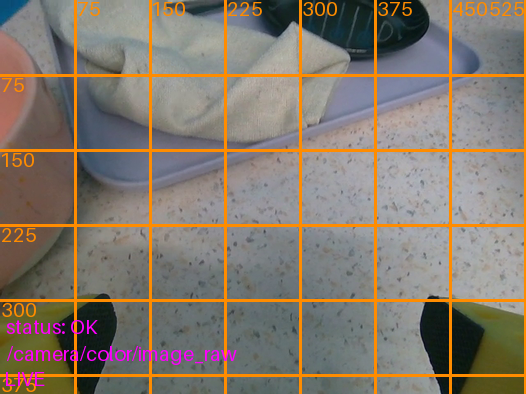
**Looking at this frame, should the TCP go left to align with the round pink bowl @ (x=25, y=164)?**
yes

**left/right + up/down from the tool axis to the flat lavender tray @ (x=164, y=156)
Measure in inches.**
left 2.4 in, then up 0.3 in

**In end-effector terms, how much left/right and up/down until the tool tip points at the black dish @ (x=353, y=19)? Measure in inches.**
right 2.9 in, then up 3.3 in

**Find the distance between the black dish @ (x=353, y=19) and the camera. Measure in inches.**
11.0 in

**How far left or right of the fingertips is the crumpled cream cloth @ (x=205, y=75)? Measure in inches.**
left 1.6 in

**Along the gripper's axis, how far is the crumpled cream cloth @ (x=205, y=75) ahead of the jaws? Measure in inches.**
5.7 in

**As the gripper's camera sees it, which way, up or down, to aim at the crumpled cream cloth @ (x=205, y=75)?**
up

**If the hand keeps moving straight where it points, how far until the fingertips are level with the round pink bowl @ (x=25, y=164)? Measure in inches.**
1.3 in

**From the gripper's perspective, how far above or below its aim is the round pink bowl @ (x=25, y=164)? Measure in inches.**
up 1.3 in

